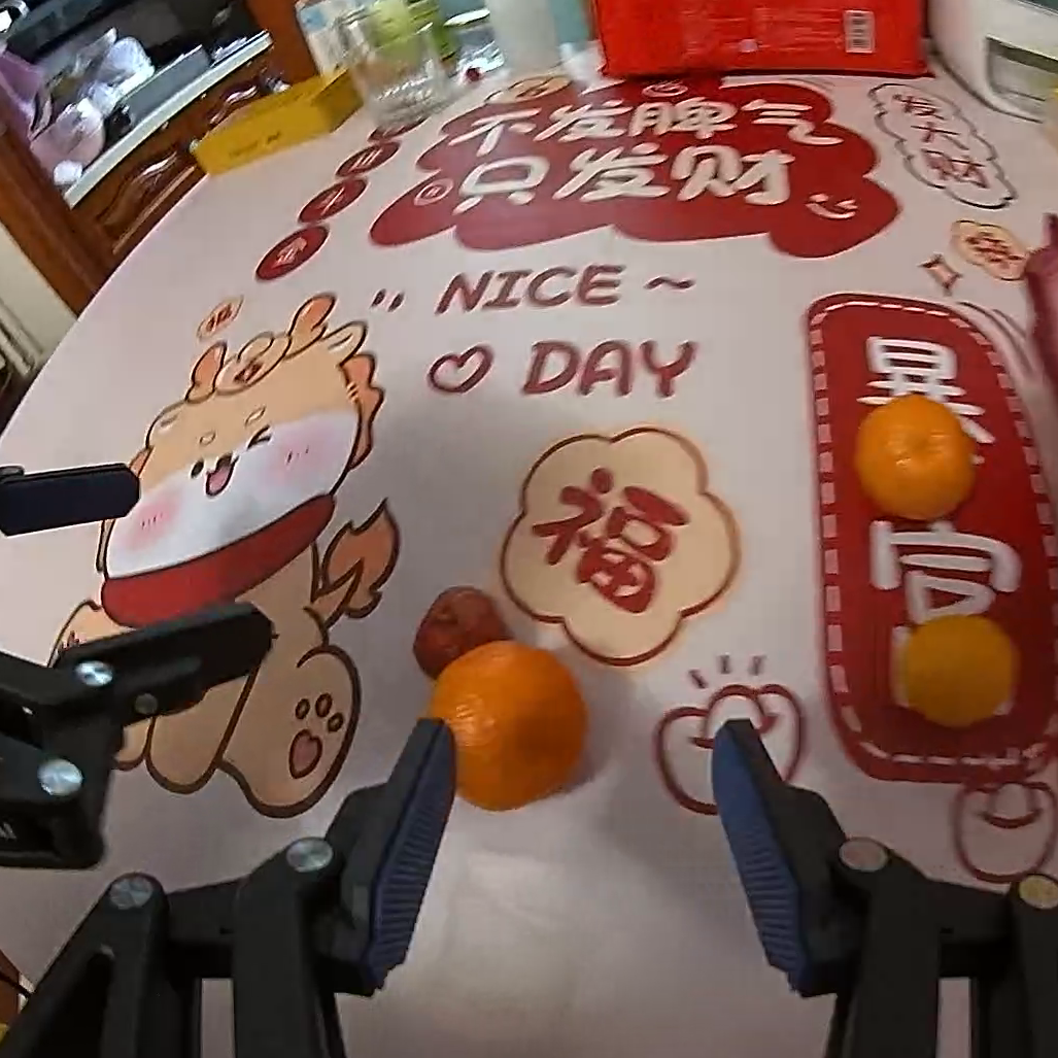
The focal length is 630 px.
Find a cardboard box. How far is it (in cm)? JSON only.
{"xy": [309, 108], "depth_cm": 45.7}
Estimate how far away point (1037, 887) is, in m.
0.06
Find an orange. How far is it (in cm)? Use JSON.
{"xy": [515, 713], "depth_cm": 15.2}
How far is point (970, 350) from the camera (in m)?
0.23
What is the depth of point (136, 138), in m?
0.93
